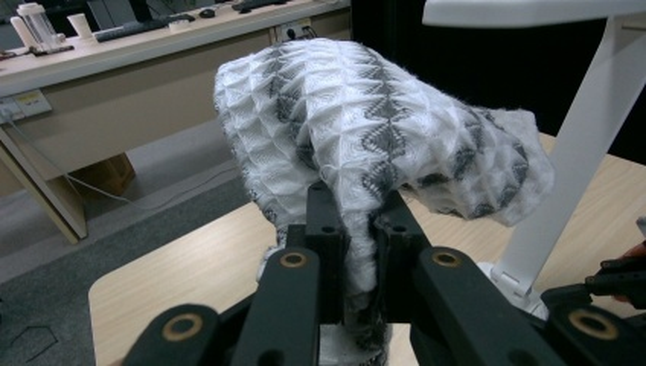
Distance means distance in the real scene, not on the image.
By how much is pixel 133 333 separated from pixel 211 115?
1.395m

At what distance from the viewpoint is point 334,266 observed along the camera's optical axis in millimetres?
79

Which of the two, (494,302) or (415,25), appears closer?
(494,302)

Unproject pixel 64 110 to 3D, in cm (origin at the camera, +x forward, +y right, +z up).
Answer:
(128.1, -100.8, 28.5)

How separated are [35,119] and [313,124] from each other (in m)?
1.596

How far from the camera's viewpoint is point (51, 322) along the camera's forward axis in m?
1.199

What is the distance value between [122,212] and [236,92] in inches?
72.95

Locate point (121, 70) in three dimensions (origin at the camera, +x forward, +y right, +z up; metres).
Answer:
(1.324, -0.813, 0.454)

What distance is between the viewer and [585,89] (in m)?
0.281

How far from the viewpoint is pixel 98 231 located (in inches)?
62.05

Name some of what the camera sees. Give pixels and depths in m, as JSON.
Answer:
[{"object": "knit cloth", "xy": [366, 128], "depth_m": 0.091}]

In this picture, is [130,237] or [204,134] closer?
[130,237]

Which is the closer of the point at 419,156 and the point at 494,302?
the point at 494,302

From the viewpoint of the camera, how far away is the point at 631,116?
104.2cm

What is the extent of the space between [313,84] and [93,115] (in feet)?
5.189

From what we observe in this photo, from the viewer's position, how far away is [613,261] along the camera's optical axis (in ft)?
1.033

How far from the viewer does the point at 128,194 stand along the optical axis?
1.797m

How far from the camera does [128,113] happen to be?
142.2cm
